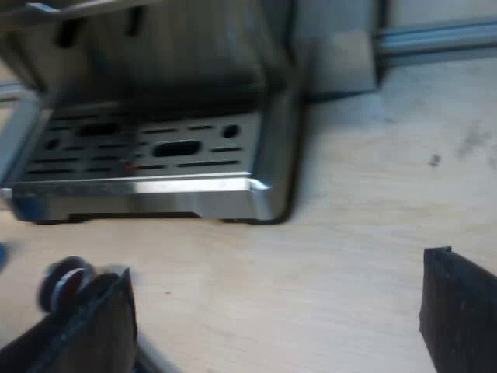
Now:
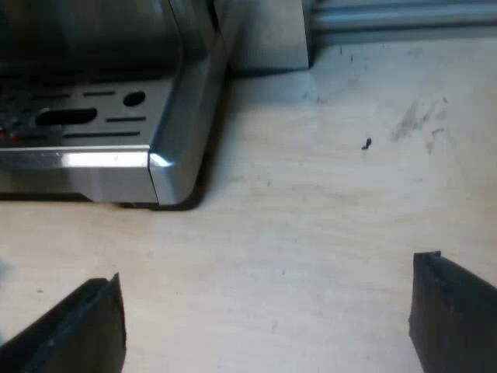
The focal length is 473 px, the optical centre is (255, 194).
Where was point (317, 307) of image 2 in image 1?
[398, 305]
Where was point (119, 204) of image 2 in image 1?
[223, 220]
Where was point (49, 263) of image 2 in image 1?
[170, 269]
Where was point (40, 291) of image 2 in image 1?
[167, 292]
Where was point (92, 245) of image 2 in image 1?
[203, 254]
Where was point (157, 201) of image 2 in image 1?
[256, 218]
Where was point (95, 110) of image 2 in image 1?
[199, 142]
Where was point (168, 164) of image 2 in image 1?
[265, 187]
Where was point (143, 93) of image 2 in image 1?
[237, 126]
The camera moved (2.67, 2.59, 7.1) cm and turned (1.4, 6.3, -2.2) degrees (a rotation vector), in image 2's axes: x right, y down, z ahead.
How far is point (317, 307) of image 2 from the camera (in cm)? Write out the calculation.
Same point in image 1: (398, 305)
Lens distortion: small
Corrected for the turn = (398, 305) rotated by (-1.4, -6.3, 2.2) degrees = (339, 319)
Disparity in x = 339 - 317 = 22 px
Pixels from centre = 339 - 255 = 84 px
Depth = (focal length · move right - pixels from centre · move ahead) / disparity = (473 · 2.67 - 84 · 7.1) / 22 = (1262.91 - 596.4) / 22 = 666.51 / 22 = 30.3 cm
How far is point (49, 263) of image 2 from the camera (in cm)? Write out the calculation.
Same point in image 1: (170, 269)
Lens distortion: small
Corrected for the turn = (170, 269) rotated by (-1.4, -6.3, 2.2) degrees = (111, 279)
Disparity in x = 111 - 49 = 62 px
Pixels from centre = 111 - 255 = -144 px
Depth = (focal length · move right - pixels from centre · move ahead) / disparity = (473 · 2.67 - (-144) · 7.1) / 62 = (1262.91 - (-1022.4)) / 62 = 2285.31 / 62 = 36.9 cm
